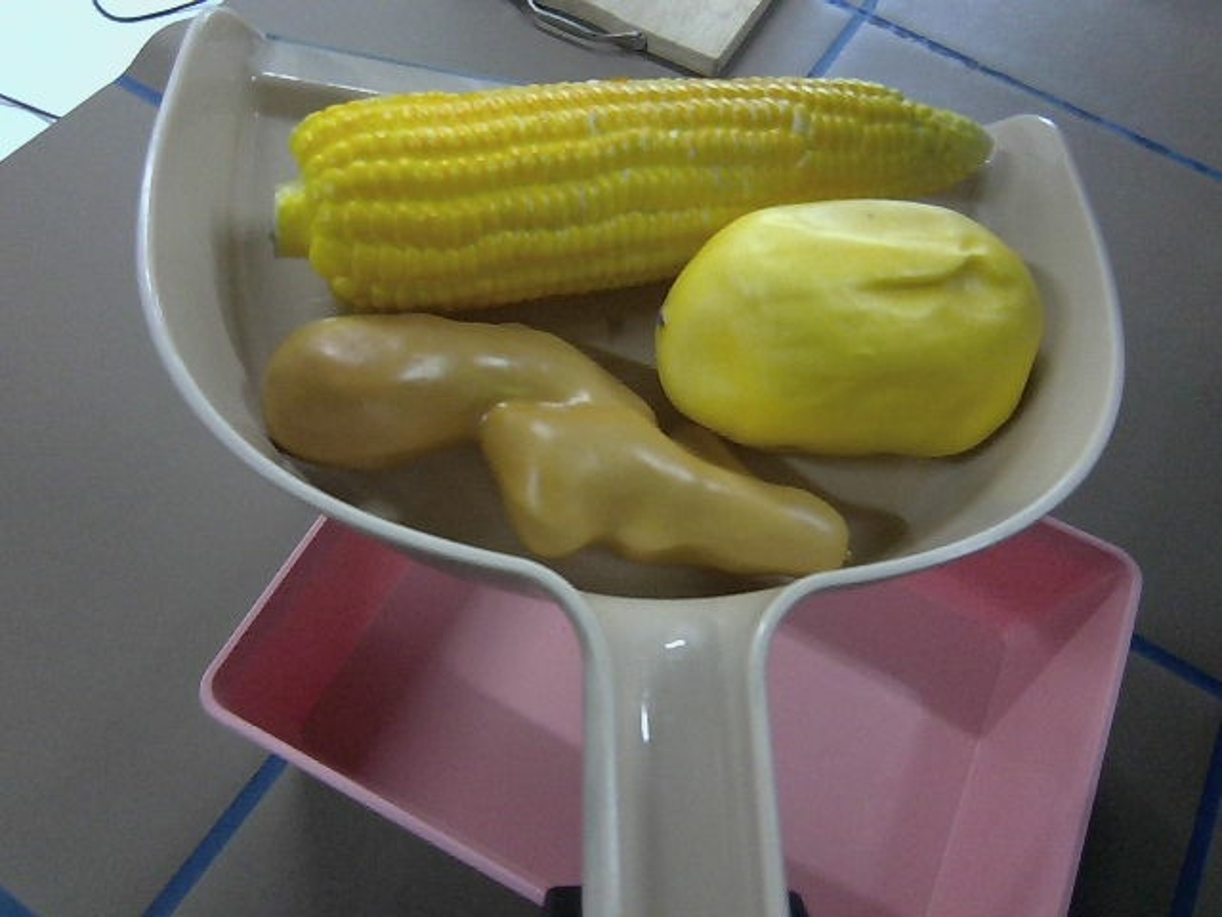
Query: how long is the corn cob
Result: 176 mm
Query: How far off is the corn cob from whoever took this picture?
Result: 190 mm
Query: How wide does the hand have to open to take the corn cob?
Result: 47 mm
